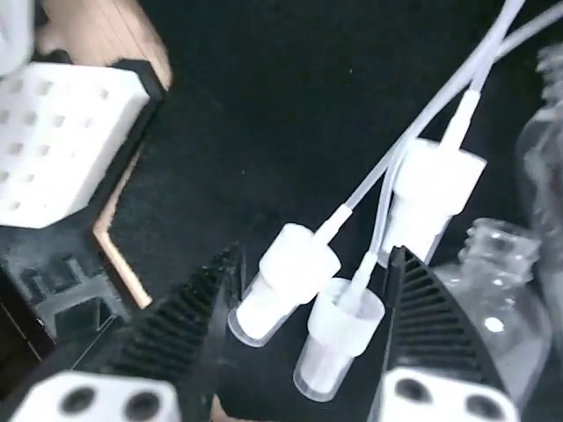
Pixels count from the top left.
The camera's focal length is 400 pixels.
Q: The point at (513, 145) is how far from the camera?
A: 12.7 cm.
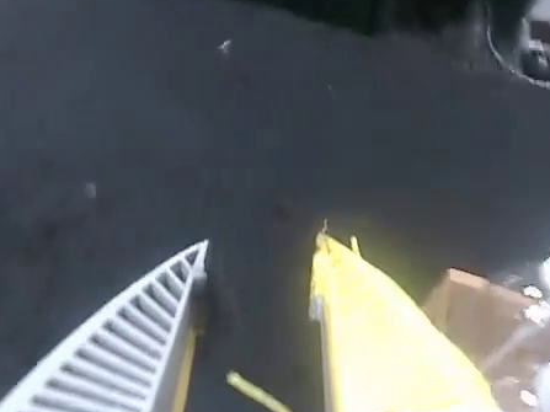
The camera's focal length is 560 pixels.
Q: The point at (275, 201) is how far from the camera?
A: 34.5 cm.
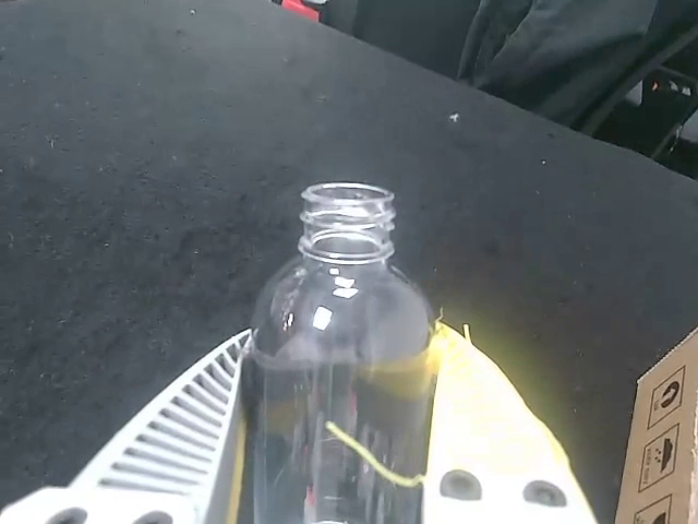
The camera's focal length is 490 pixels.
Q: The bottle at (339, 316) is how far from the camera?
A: 10.3 cm.
